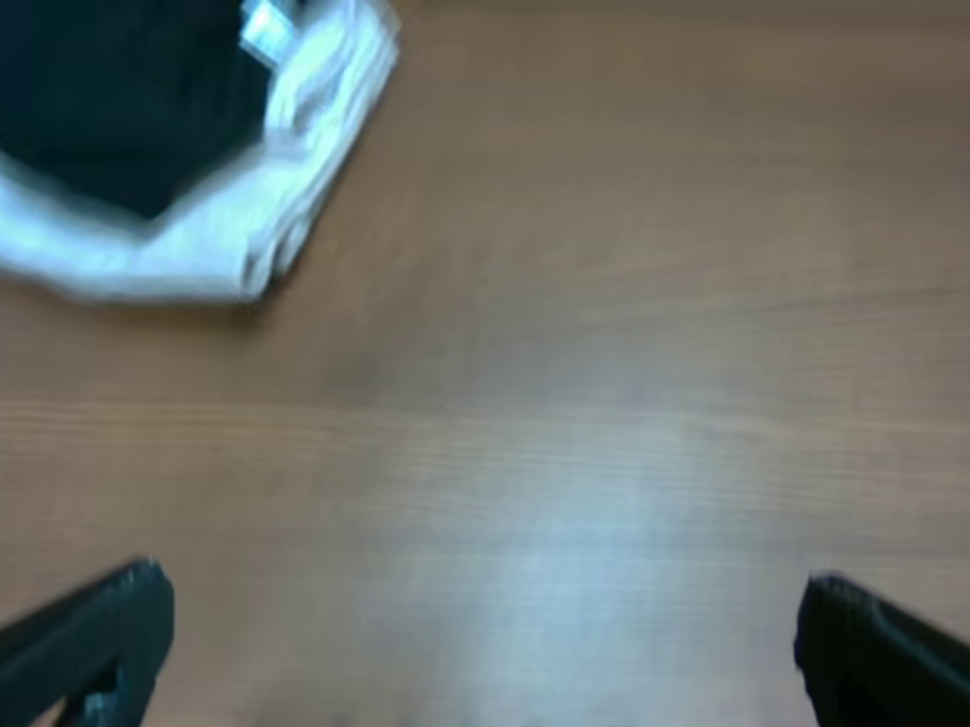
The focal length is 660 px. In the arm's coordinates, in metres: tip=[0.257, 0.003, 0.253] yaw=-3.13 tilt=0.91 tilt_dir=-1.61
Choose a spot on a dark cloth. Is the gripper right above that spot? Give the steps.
Dark cloth: at (112, 87)
Where the gripper would land: (456, 658)
Offset right in the picture ≈ -0.192 m
Offset up in the picture ≈ 0.273 m
Picture right, in the arm's axes = (cos(yaw), sin(yaw)) = (cos(-3.13), sin(-3.13)) = (-1.000, -0.012)
Picture up, in the arm's axes = (-sin(yaw), cos(yaw)) = (0.012, -1.000)
Move = offset right * picture right + offset up * picture up = -0.192 * (-1.000, -0.012) + 0.273 * (0.012, -1.000) = (0.195, -0.271) m
Target = tip + move = (0.257, 0.003) + (0.195, -0.271) = (0.452, -0.268) m
Length of the move = sqrt(0.195^2 + (-0.271)^2) = 0.334 m
Lined up (within 0.02 m)? 0.334 >= 0.02, so no
